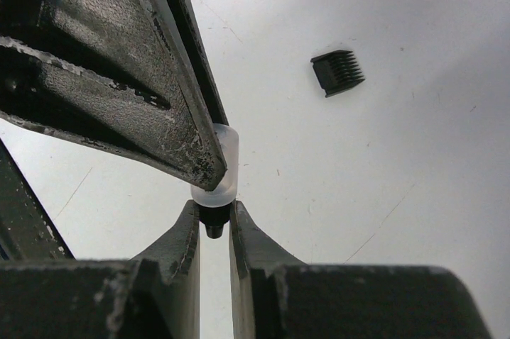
<question>Where, left or right, would the black comb attachment @ (337, 72) be in a left-right mirrored copy of the picture? Format: JSON</question>
<answer>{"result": "left"}</answer>
<question>If the black comb attachment @ (337, 72) is ranked as less distant from the camera than the black stub @ (215, 221), is that ranking correct or wrong? Format: JSON</question>
<answer>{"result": "wrong"}</answer>
<question>To place a cup beside the black stub @ (215, 221) on the side away from the black comb attachment @ (337, 72), should it go right or left of the black stub @ (215, 221) in the image? Format: JSON</question>
<answer>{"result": "left"}</answer>
<question>Moving straight from the camera at a steady speed, which of the cap @ (231, 163) or the black comb attachment @ (337, 72) would be reached later? Format: JSON</question>
<answer>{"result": "the black comb attachment"}</answer>
<question>If the image is revealed gradually from the bottom up, which of the black comb attachment @ (337, 72) or the cap @ (231, 163) appears first? Format: JSON</question>
<answer>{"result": "the cap"}</answer>
